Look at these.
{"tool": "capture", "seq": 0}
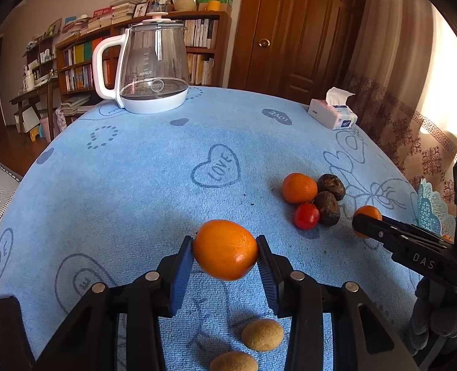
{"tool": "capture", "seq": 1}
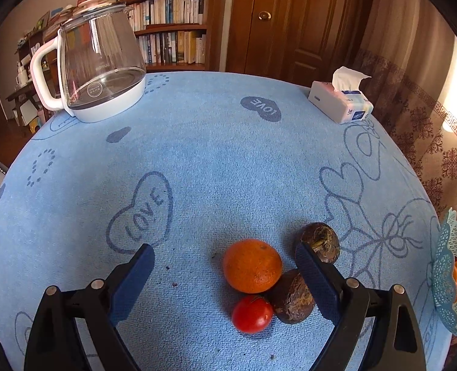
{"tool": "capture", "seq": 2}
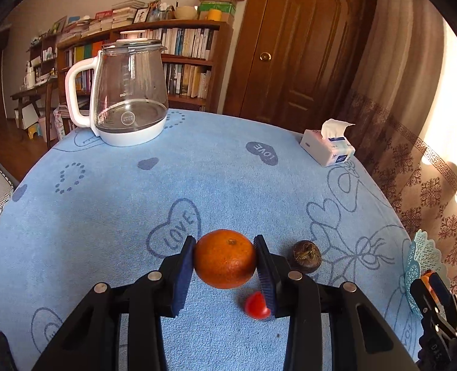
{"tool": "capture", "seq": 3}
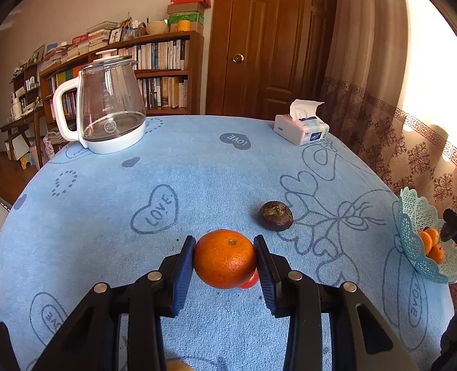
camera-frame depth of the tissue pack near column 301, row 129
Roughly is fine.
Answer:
~0.39 meters.
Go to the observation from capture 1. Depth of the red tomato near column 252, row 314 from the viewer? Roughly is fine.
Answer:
~0.09 meters.
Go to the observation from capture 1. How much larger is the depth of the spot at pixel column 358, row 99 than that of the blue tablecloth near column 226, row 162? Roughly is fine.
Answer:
~0.08 meters.
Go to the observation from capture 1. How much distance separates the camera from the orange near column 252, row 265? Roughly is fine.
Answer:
~0.10 meters.
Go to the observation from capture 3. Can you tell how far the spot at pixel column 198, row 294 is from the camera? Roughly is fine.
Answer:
~0.15 meters.
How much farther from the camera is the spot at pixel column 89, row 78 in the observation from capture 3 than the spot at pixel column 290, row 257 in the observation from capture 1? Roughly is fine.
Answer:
0.09 meters.
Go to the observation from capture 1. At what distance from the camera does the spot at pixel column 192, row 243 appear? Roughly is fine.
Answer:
~0.14 meters.
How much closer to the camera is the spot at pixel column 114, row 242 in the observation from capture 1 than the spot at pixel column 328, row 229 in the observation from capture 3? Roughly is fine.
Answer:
0.09 meters.
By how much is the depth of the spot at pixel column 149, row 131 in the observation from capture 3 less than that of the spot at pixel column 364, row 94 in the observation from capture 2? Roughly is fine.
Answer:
0.34 meters.
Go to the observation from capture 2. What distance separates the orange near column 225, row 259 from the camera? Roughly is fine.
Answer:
~0.10 meters.
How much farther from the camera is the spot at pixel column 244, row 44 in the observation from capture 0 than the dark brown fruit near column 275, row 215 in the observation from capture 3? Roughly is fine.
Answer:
0.82 meters.
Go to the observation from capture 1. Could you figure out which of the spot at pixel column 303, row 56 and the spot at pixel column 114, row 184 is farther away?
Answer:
The spot at pixel column 303, row 56.
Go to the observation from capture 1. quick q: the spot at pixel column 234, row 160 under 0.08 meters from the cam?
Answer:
Nope.
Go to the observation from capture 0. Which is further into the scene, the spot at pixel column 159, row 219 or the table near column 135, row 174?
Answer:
The table near column 135, row 174.
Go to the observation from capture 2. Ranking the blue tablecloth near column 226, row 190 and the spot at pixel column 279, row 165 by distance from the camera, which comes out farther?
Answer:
The spot at pixel column 279, row 165.
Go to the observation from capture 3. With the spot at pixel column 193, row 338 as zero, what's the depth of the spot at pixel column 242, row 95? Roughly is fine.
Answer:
~1.12 meters.
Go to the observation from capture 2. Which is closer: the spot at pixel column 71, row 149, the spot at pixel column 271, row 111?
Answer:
The spot at pixel column 71, row 149.
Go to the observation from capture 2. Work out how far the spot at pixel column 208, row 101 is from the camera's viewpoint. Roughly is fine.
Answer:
~1.09 meters.
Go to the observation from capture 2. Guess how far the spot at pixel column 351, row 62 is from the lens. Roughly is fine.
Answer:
~0.86 meters.
